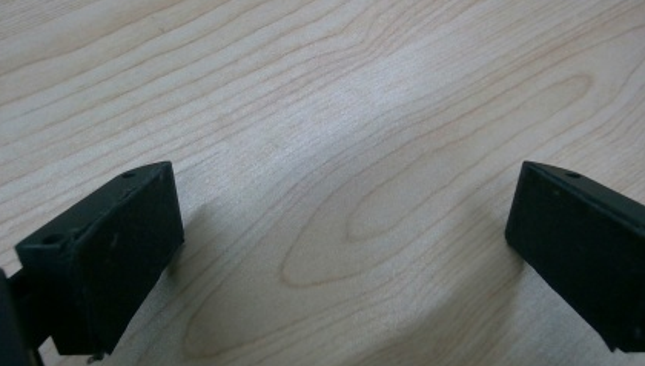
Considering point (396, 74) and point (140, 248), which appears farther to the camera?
point (396, 74)

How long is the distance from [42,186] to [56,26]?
0.217 feet

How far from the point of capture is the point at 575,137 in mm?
109

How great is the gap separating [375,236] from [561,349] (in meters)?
0.06

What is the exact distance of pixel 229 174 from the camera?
103mm

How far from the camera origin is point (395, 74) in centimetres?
11.8

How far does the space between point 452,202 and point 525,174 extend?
0.03m

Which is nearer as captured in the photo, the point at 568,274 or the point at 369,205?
the point at 568,274

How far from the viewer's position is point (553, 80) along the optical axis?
0.386ft

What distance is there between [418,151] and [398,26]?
53 mm

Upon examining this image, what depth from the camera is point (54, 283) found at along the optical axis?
0.05 m

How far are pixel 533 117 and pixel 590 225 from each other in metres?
0.06

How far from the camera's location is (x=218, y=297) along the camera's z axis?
0.09 meters

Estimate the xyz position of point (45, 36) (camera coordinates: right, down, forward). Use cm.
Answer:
(-10.3, -5.4, 12.2)

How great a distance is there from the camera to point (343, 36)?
124 millimetres

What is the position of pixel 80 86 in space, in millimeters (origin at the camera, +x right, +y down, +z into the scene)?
(-84, -33, 114)

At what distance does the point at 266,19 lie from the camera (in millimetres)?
127

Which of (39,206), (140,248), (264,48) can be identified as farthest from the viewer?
(264,48)

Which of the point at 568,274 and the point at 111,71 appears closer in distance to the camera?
the point at 568,274

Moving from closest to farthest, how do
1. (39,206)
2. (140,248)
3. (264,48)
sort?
(140,248), (39,206), (264,48)

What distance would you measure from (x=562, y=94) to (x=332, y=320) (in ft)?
0.36

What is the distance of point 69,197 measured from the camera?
9.9 centimetres

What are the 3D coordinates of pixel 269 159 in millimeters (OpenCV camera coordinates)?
(-17, -7, 105)
